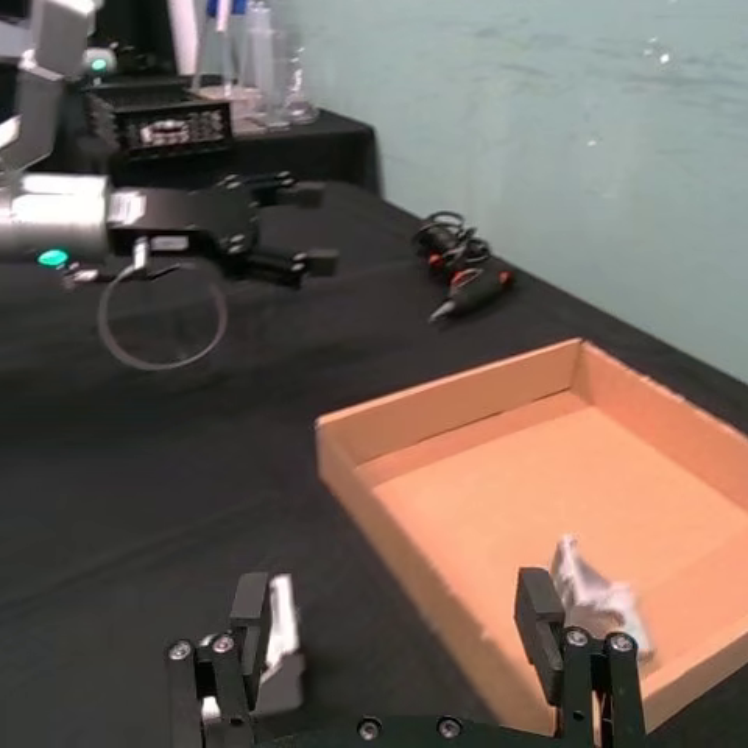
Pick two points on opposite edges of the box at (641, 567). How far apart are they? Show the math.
Actual size ≈ 20.7 cm
Edge pixels: (494, 364), (722, 678)
Size in the image = √((722 − 494)² + (678 − 364)²) = 388 px
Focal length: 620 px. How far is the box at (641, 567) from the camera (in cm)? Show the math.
Depth = focal length × actual size / size in the image = 620 × 20.7 / 388 = 33.1 cm
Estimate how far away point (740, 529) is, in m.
0.330
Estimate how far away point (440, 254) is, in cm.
57.9
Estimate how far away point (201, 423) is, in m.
0.410
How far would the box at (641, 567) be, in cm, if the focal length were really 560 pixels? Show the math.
Depth = focal length × actual size / size in the image = 560 × 20.7 / 388 = 29.9 cm
